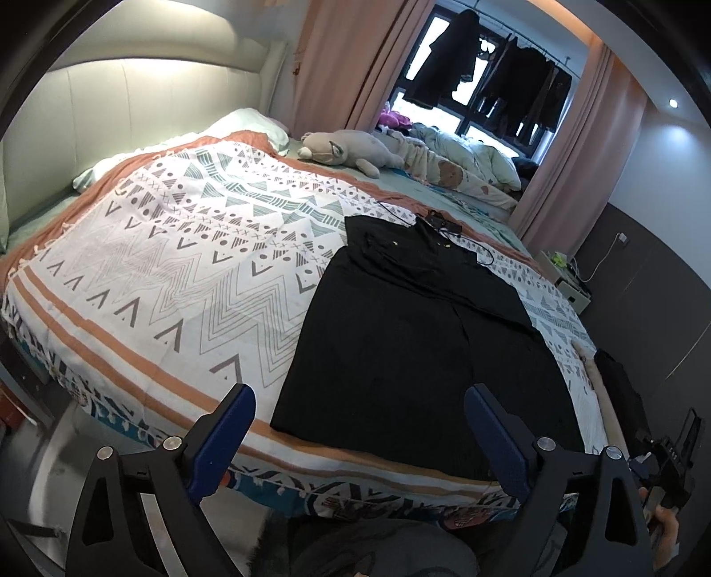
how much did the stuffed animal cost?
i can't tell what the stuffed animal cost from a photo.
In terms of depth, which comes first from the camera: the point @ (439,221) or the crumpled pale quilt @ (471,154)?
the point @ (439,221)
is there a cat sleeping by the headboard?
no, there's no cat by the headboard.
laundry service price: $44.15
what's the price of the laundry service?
it's $44.15
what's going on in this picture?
it's a bedroom seen from a gripper camera, with a black garment laid out on a patterned bed, a plush toy near the window, pink curtains and dark clothes hanging up.
